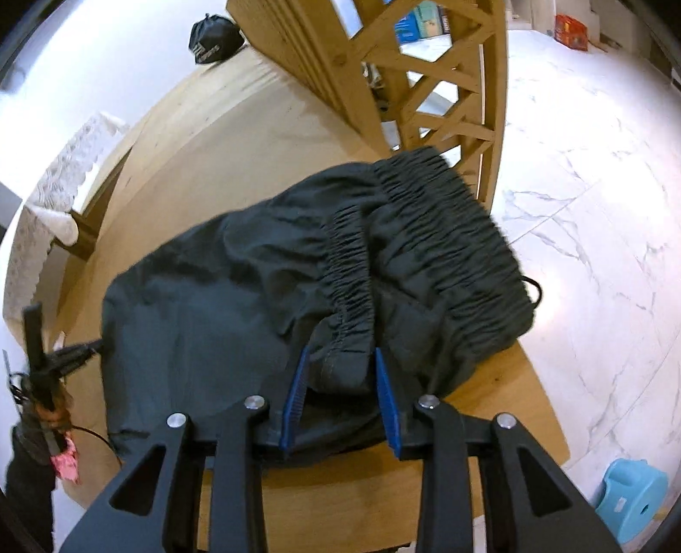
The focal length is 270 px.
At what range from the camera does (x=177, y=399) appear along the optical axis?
0.149m

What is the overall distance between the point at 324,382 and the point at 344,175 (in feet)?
0.380

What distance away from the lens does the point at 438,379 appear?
0.381 feet

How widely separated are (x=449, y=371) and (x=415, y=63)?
0.250 metres

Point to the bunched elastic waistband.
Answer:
[349, 276]

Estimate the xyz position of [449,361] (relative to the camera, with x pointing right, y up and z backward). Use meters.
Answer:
(0.053, -0.040, -0.115)

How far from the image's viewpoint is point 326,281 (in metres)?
0.136

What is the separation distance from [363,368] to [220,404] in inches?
3.96

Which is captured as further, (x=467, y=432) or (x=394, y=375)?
(x=394, y=375)

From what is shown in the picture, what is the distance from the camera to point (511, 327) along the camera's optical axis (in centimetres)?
10.6

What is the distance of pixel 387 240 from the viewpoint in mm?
133

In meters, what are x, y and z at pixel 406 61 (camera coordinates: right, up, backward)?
(0.059, 0.193, -0.173)

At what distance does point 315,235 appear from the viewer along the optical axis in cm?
14.7

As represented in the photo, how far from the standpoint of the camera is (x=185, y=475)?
0.047 metres

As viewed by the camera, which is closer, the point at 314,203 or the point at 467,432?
the point at 467,432

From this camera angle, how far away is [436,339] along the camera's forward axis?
0.115 meters

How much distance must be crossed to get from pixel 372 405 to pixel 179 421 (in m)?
0.085

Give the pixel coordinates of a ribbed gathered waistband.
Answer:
(451, 236)

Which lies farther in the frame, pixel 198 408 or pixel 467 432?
pixel 198 408
